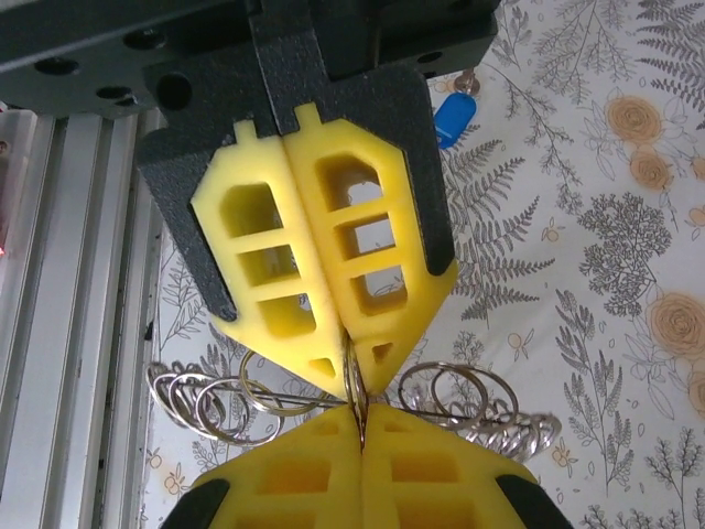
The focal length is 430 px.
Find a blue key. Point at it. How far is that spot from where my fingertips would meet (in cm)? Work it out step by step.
Where the fingertips would meet: pixel (361, 428), depth ≈ 9.3 cm
Blue key: pixel (454, 116), depth ≈ 29.1 cm
Forward = object depth − fingertip depth = 29.1 − 9.3 = 19.8 cm
Right of the fingertips ≈ 6.6 cm
Down from the fingertips ≈ -13.6 cm
Distance = √(forward² + right² + down²) = √(19.8² + 6.6² + (-13.6)²) = 24.9 cm
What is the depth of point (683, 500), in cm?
22.3
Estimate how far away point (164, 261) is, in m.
0.25
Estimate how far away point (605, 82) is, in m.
0.31
